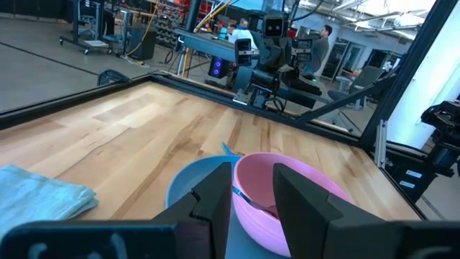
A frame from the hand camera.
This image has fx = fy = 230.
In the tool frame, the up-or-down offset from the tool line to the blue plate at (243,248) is 17.6 cm down.
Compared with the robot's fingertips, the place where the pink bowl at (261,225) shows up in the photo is lower.
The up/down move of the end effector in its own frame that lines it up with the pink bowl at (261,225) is 11.7 cm down.
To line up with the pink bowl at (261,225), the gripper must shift right.
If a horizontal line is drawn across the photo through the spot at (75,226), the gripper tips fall above it.
